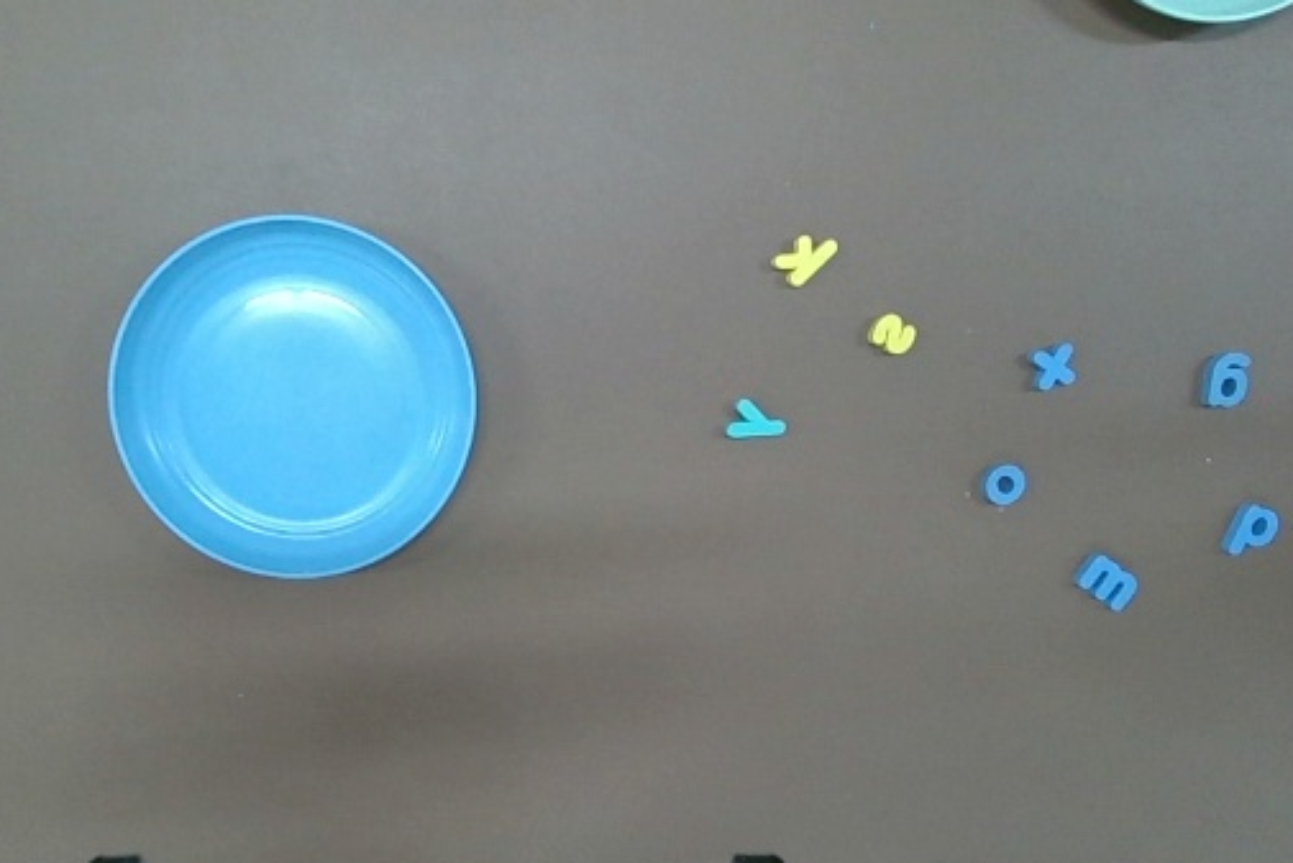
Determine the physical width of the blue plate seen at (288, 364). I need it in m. 0.196 metres
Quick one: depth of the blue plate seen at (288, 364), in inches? 21.7 inches from the camera.
